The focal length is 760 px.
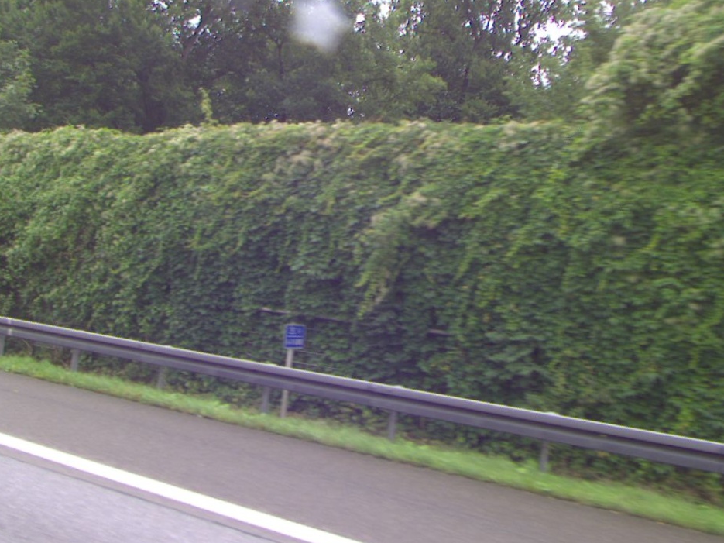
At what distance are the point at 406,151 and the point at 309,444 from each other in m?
4.96

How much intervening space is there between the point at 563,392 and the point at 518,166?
3.11m

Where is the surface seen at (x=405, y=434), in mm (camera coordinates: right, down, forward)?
(648, 2377, 11574)

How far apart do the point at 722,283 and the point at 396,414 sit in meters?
4.23

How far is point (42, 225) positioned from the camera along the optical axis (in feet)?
48.8

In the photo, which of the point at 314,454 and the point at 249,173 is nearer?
the point at 314,454

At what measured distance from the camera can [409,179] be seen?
11705 mm

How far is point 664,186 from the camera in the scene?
33.1 feet

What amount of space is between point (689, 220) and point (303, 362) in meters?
6.17

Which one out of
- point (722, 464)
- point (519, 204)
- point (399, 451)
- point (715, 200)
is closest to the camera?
point (722, 464)

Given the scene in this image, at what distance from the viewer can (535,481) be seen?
8.35 metres

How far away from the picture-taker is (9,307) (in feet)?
51.3

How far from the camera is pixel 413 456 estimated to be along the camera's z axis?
348 inches

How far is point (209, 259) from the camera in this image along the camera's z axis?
13.3 m

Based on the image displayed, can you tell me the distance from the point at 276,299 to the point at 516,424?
17.4ft

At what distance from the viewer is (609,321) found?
10.3 m

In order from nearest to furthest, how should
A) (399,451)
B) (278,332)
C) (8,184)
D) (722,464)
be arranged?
(722,464) < (399,451) < (278,332) < (8,184)

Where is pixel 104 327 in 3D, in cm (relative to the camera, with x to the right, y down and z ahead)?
(-501, 104, 1448)

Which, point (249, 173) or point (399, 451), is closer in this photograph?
point (399, 451)

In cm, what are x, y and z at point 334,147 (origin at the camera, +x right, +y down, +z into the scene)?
(-46, -193, 1259)

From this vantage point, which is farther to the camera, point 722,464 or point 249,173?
point 249,173

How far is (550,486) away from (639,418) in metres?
2.66

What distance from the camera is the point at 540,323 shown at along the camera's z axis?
10783mm
